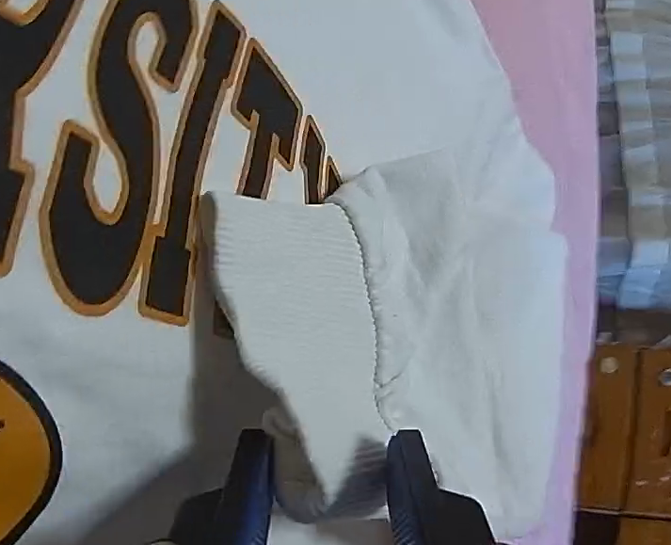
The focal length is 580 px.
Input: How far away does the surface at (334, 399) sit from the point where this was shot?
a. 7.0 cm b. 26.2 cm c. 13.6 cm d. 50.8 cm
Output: c
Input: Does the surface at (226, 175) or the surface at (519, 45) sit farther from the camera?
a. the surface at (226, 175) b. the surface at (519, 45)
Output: b
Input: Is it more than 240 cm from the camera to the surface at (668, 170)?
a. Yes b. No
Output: b
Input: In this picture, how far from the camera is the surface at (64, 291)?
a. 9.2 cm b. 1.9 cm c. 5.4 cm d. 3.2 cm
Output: a
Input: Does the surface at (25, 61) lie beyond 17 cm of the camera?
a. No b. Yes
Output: a
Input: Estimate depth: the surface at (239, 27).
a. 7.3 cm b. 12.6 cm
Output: b
